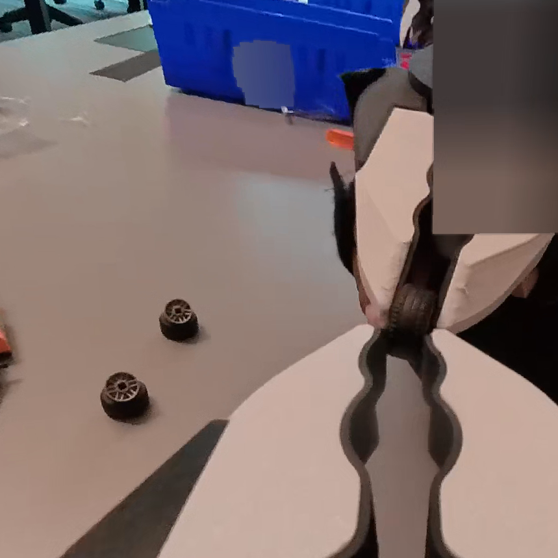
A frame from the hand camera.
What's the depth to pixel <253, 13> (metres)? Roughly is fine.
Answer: It's roughly 0.70 m from the lens.
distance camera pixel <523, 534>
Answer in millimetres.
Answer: Estimated at 62 mm.
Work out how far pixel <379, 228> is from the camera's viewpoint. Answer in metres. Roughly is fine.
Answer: Somewhere near 0.16 m.
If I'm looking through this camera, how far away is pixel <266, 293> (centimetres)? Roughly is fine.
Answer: I'd say 38 cm.
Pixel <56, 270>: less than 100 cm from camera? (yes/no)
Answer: yes
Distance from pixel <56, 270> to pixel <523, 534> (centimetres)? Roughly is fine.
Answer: About 37 cm.
